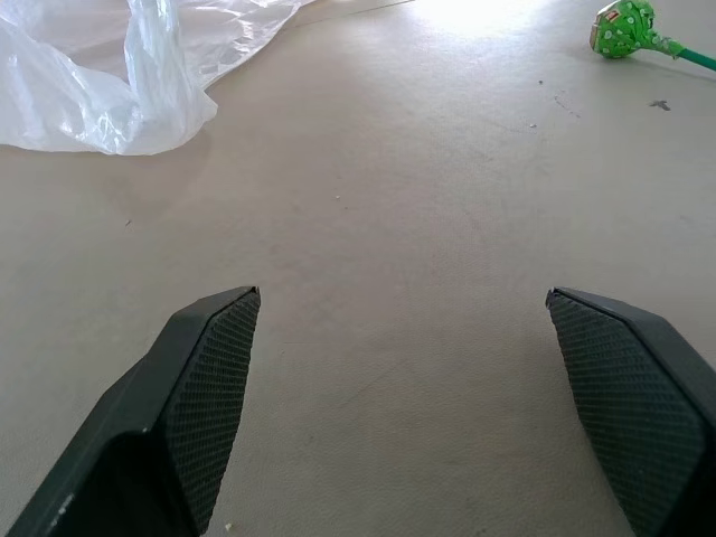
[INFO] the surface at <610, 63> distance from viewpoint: 19.3 centimeters
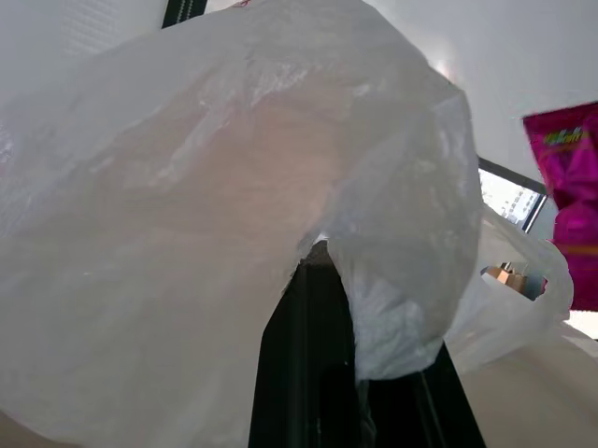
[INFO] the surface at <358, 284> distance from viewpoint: 6.7 centimeters
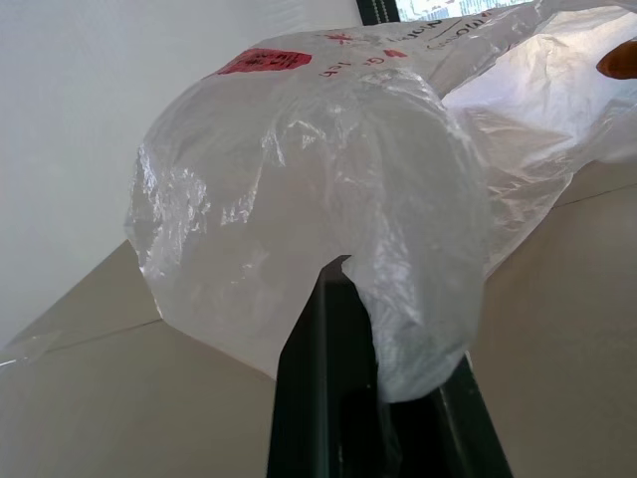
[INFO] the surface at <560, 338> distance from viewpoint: 15.2 centimeters
